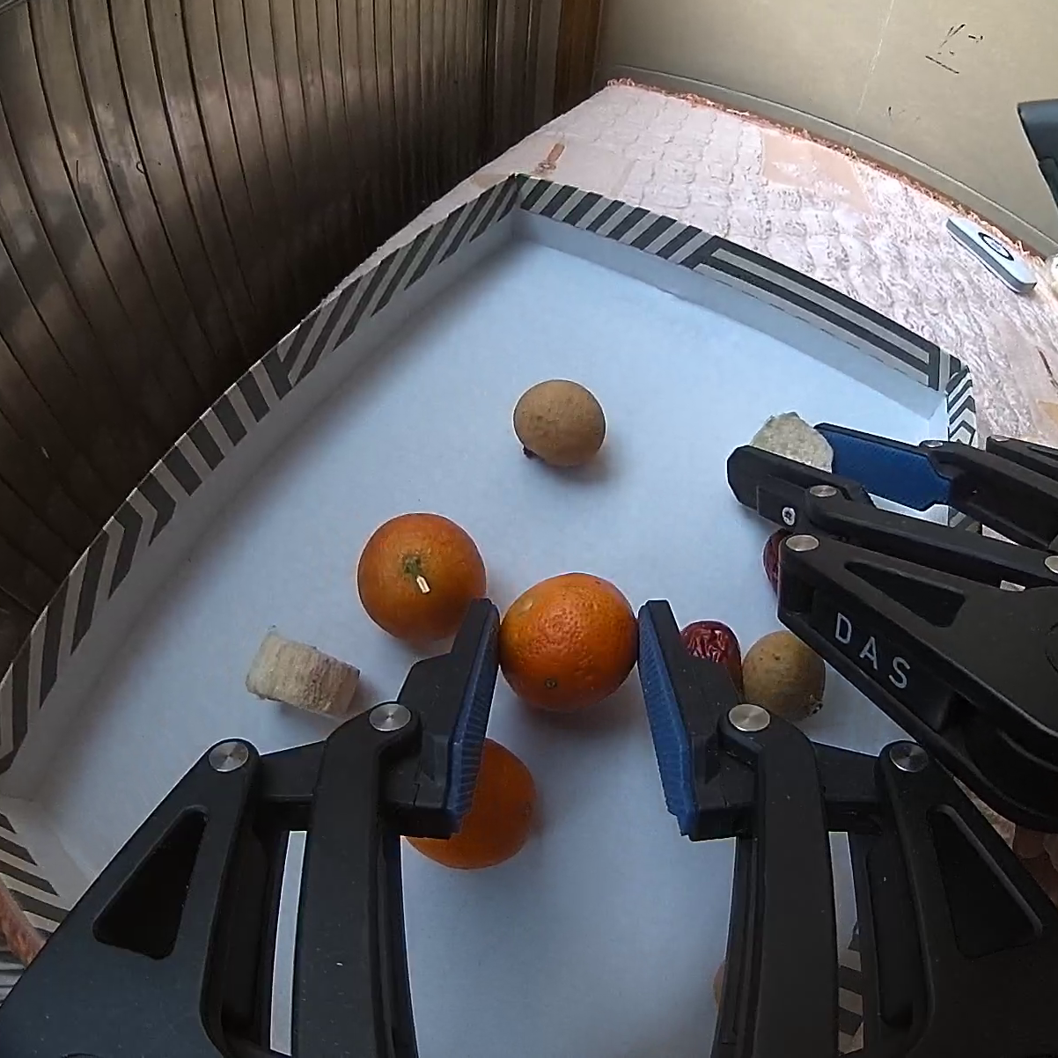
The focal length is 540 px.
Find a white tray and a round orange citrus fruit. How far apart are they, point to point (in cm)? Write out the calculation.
White tray: pixel (590, 944), depth ≈ 9.9 cm
Round orange citrus fruit: pixel (570, 630), depth ≈ 11.3 cm
Offset in the image plane ≈ 8.3 cm
Depth offset = 11.3 − 9.9 = 1.4 cm
Distance = √(offset in the image plane² + depth offset²) = √(8.3² + 1.4²) = 8.4 cm
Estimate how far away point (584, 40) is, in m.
0.538
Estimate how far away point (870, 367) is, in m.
0.209
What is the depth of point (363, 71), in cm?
29.7
